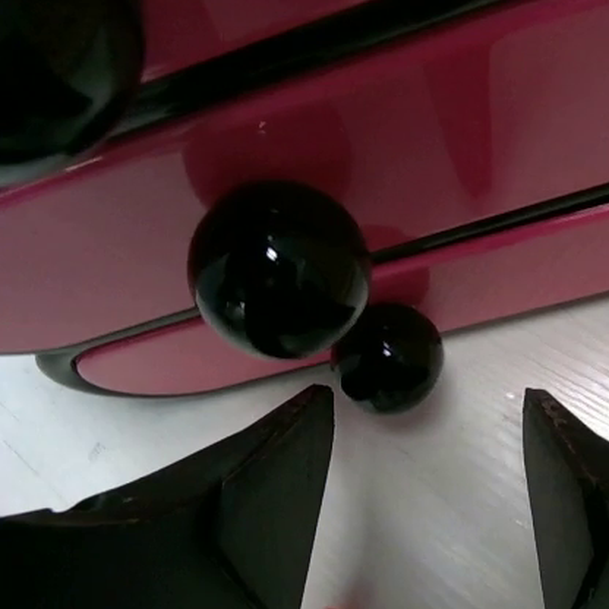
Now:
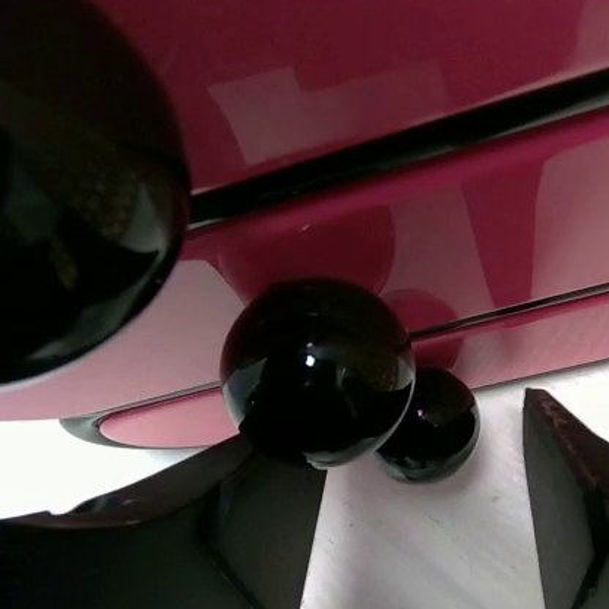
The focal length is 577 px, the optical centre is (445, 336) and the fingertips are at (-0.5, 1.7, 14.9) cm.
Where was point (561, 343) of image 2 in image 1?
[524, 278]
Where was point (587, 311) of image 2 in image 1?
[546, 238]
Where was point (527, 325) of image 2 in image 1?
[489, 255]
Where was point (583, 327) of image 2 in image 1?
[543, 258]
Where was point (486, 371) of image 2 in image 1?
[453, 311]
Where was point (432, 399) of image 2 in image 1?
[399, 332]
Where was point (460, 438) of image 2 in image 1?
[424, 369]
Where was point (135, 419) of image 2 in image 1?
[113, 356]
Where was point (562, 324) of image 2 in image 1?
[523, 254]
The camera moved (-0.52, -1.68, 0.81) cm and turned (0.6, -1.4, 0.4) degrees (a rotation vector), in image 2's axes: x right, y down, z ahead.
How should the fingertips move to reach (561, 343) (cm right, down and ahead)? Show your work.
Same point in image 1: (524, 278)
Lens distortion: small
Without the rotation = (524, 278) rotated by (-0.6, 1.4, -0.4) degrees = (538, 283)
Disparity in y = 283 - 343 = -60 px
Pixels from centre = 283 - 336 = -53 px
Depth = (focal length × move down - pixels from centre × move ahead) / disparity = (577 × (-1.68) - (-53) × 0.81) / (-60) = (-969.36 - (-42.93)) / (-60) = -926.43 / (-60) = 15.4 cm
Right of the camera = (x - centre x) × depth / focal length = (561 - 445) × 15.4 / 577 = 3.1 cm
Down from the camera = (y - centre y) × depth / focal length = (343 - 336) × 15.4 / 577 = 0.2 cm
Offset = (right, down, depth) - fingertips = (3.1, 0.2, 15.4) - (-0.5, 1.7, 14.9) = (3.6, -1.5, 0.5) cm
If I closed now, would that point be between the fingertips? maybe
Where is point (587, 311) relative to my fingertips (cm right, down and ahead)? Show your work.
Same point in image 1: (546, 238)
Lens distortion: small
Without the rotation = (546, 238) rotated by (-0.6, 1.4, -0.4) degrees = (560, 243)
Disparity in y = 243 - 311 = -68 px
Pixels from centre = 243 - 336 = -93 px
Depth = (focal length × move down - pixels from centre × move ahead) / disparity = (577 × (-1.68) - (-93) × 0.81) / (-68) = (-969.36 - (-75.33)) / (-68) = -894.03 / (-68) = 13.1 cm
Right of the camera = (x - centre x) × depth / focal length = (587 - 445) × 13.1 / 577 = 3.2 cm
Down from the camera = (y - centre y) × depth / focal length = (311 - 336) × 13.1 / 577 = -0.6 cm
Offset = (right, down, depth) - fingertips = (3.2, -0.6, 13.1) - (-0.5, 1.7, 14.9) = (3.7, -2.3, -1.8) cm
If I closed now, would that point be between the fingertips? no
